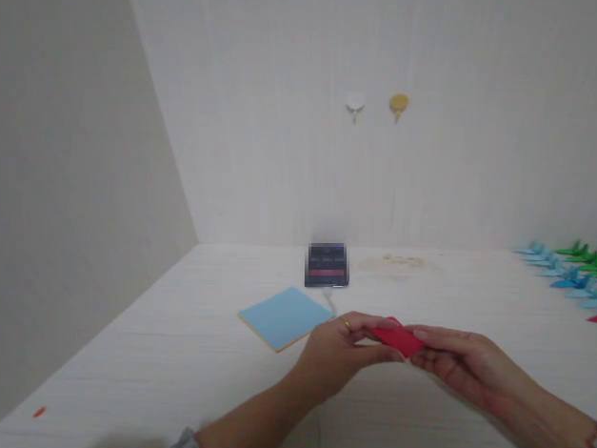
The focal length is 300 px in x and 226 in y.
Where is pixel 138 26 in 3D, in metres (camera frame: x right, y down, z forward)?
(-0.245, -0.403, 0.451)

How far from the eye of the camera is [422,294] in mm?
471

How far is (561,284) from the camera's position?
476mm

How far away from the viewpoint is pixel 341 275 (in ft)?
1.75

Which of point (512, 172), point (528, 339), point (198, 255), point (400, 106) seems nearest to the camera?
point (528, 339)

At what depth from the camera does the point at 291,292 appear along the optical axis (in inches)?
19.79

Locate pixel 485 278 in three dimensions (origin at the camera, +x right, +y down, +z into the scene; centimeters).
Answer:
(32.9, 12.7, 50.4)

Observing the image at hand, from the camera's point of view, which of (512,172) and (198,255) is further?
(198,255)

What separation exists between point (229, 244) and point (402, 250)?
375 mm

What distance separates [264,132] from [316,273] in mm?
346

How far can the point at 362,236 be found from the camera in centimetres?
63.3

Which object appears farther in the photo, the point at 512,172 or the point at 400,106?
the point at 512,172

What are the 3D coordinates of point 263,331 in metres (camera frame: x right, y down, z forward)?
(-0.045, 0.193, 0.426)

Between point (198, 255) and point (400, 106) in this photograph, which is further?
point (198, 255)

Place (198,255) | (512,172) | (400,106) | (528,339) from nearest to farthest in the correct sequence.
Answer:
(528,339) → (400,106) → (512,172) → (198,255)

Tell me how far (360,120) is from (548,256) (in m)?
0.50

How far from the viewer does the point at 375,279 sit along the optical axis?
52.4 centimetres

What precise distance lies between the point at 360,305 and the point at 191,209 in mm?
417

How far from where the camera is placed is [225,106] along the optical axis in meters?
0.50

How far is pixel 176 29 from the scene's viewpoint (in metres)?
0.45

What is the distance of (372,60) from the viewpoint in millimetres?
423

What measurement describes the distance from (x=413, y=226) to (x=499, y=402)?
40.0 cm

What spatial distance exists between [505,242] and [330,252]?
14.53 inches
